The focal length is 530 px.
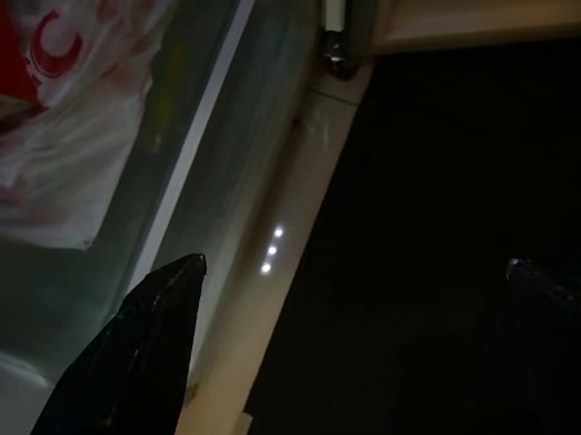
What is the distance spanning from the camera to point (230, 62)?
0.450 m

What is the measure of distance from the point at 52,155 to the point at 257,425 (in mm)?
466

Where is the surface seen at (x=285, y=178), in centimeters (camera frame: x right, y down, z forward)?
(-0.6, -5.5, 74.2)

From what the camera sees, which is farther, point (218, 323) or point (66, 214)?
point (218, 323)

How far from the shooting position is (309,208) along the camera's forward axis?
0.733 meters

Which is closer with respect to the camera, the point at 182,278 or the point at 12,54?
the point at 182,278

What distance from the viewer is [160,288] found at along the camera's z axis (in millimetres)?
90

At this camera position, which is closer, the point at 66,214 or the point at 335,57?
the point at 66,214

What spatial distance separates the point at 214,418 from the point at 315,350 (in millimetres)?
161

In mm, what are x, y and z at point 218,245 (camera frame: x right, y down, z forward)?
(-86, 34, 646)

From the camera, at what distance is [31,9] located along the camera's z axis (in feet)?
1.199

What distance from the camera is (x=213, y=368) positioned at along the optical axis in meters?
0.712

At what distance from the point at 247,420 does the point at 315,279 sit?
0.207m

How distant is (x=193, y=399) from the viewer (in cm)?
70.7

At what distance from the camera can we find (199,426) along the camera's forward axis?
2.310ft

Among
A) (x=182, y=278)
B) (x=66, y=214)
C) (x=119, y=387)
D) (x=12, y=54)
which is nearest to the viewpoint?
(x=119, y=387)

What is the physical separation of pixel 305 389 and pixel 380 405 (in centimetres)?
10.0

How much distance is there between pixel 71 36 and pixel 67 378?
1.162 feet

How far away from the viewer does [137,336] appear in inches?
3.13

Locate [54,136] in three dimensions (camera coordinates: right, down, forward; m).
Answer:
(-0.170, -0.059, 0.386)

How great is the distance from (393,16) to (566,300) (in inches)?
23.81

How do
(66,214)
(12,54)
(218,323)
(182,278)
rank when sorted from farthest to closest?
(218,323) → (66,214) → (12,54) → (182,278)

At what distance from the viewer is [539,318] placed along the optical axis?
3.70 inches
